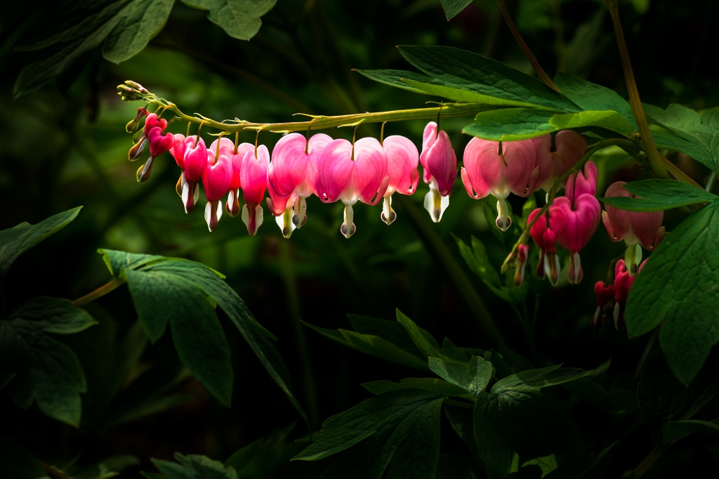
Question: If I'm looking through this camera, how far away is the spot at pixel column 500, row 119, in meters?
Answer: 0.202 meters

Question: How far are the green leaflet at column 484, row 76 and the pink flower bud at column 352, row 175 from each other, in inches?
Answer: 2.0 inches

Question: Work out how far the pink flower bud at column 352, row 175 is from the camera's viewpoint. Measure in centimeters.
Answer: 23.5 centimeters

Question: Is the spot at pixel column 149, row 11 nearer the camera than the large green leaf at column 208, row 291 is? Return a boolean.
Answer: false

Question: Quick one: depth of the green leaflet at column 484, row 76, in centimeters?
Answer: 21.2 centimeters

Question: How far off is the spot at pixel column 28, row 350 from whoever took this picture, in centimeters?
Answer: 21.1 centimeters

